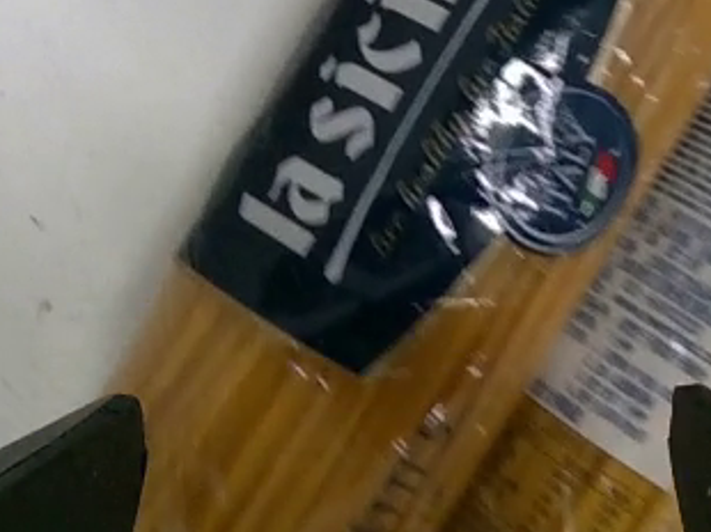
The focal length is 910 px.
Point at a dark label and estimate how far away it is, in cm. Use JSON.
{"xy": [441, 124], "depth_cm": 16.2}
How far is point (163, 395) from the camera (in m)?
0.170
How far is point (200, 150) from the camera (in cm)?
19.3
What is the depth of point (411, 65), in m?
0.163
